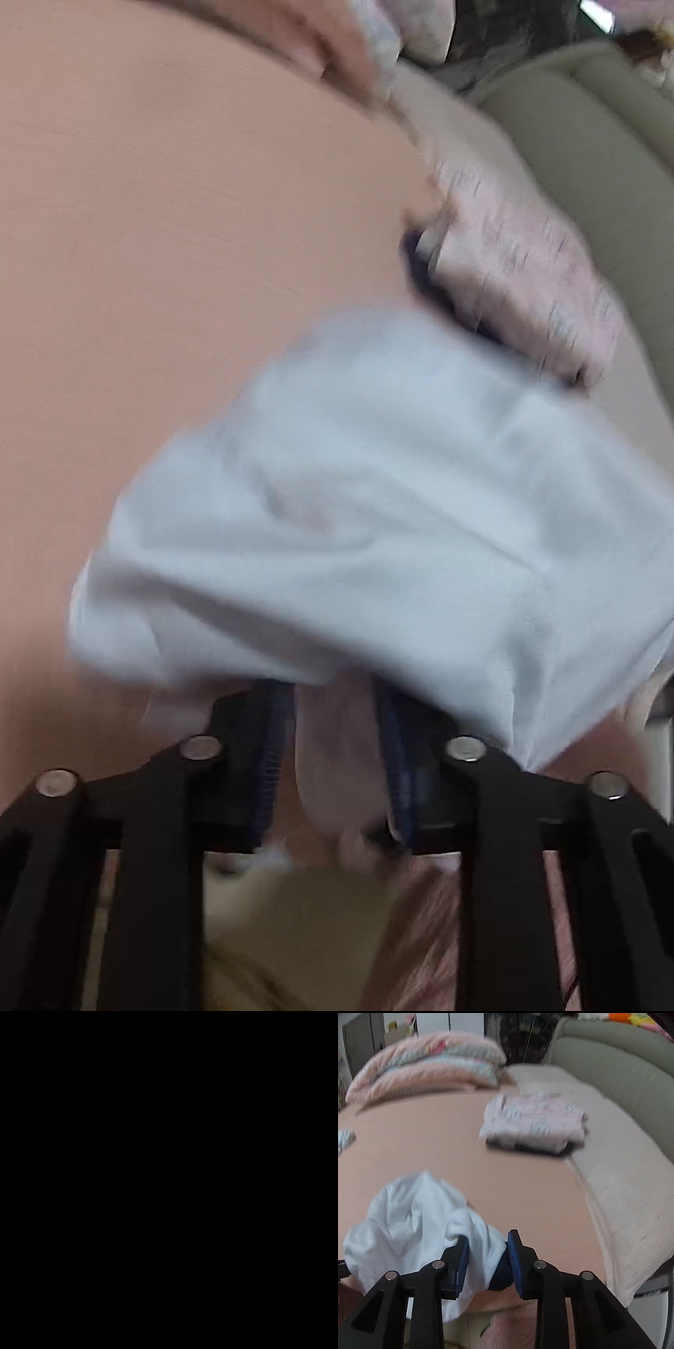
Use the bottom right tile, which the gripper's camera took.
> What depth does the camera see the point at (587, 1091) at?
About 616 mm.
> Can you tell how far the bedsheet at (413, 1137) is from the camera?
About 426 mm.
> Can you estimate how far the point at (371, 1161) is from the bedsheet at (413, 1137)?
About 156 mm.
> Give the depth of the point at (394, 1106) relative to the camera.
About 603 mm.
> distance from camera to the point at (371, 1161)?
About 357 mm.
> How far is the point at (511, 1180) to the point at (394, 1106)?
About 740 mm.
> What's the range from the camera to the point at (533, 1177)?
About 350 mm.
